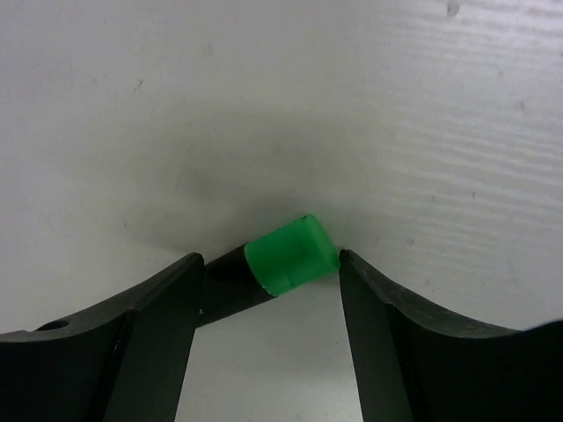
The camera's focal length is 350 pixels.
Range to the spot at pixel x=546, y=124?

4.6 in

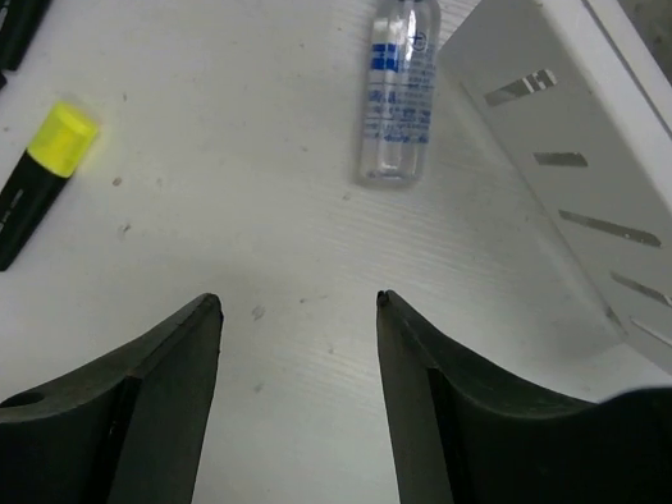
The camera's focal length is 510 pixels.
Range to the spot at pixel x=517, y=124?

8.2 in

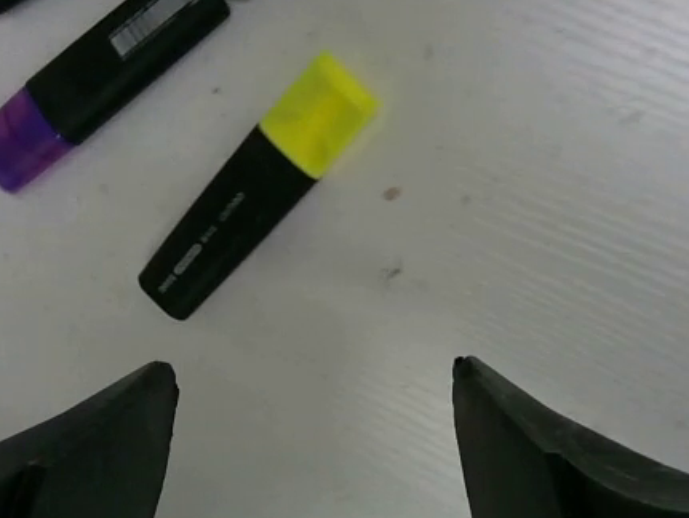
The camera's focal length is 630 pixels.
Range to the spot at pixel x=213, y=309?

9.1 in

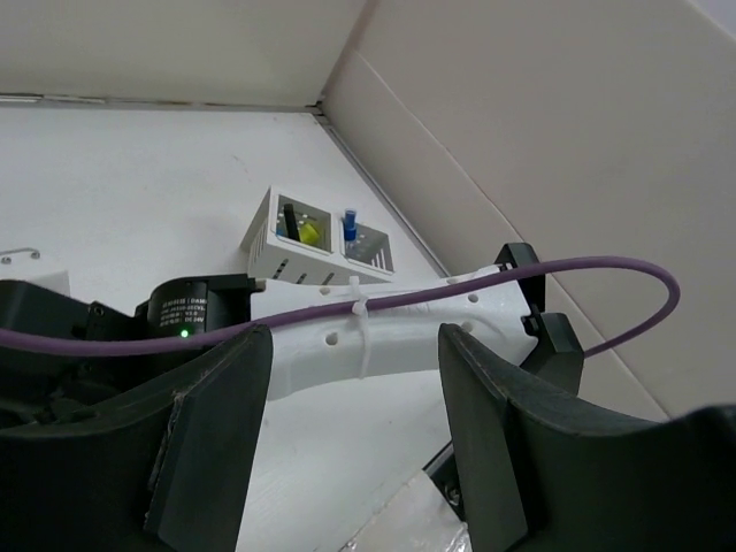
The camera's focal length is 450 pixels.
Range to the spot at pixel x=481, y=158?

33.0 in

